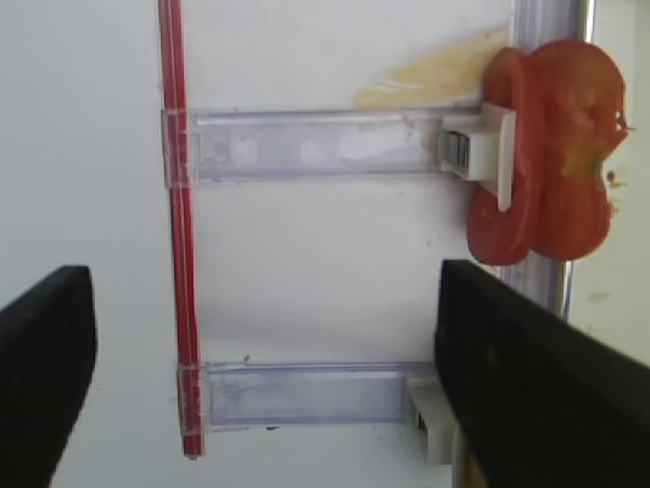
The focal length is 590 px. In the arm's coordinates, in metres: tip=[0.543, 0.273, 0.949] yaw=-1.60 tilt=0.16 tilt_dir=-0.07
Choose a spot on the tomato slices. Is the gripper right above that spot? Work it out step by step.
Tomato slices: at (547, 184)
Going straight down, the gripper lands at: (258, 150)
Error right in the image ≈ 0.121 m
Error up in the image ≈ -0.007 m
Image right, in the arm's axes = (cos(yaw), sin(yaw)) = (cos(-1.60), sin(-1.60)) = (-0.029, -1.000)
Image up, in the arm's axes = (-sin(yaw), cos(yaw)) = (1.000, -0.029)
Move = error right × image right + error up × image up = 0.121 × (-0.029, -1.000) + (-0.007) × (1.000, -0.029) = (-0.011, -0.121) m
Goal = tip + move = (0.543, 0.273) + (-0.011, -0.121) = (0.532, 0.152) m
Length of the move = √((-0.011)² + (-0.121)²) = 0.121 m
Lined up (within 0.02 m)? 0.121 ≥ 0.02, so no
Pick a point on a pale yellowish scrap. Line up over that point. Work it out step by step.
Pale yellowish scrap: at (425, 89)
Going straight down, the gripper lands at: (258, 150)
Error right in the image ≈ 0.080 m
Error up in the image ≈ 0.029 m
Image right, in the arm's axes = (cos(yaw), sin(yaw)) = (cos(-1.60), sin(-1.60)) = (-0.029, -1.000)
Image up, in the arm's axes = (-sin(yaw), cos(yaw)) = (1.000, -0.029)
Move = error right × image right + error up × image up = 0.080 × (-0.029, -1.000) + 0.029 × (1.000, -0.029) = (0.027, -0.081) m
Goal = tip + move = (0.543, 0.273) + (0.027, -0.081) = (0.570, 0.192) m
Length of the move = √(0.027² + (-0.081)²) = 0.085 m
Lined up to begin with (within 0.02 m)? 0.085 ≥ 0.02, so no
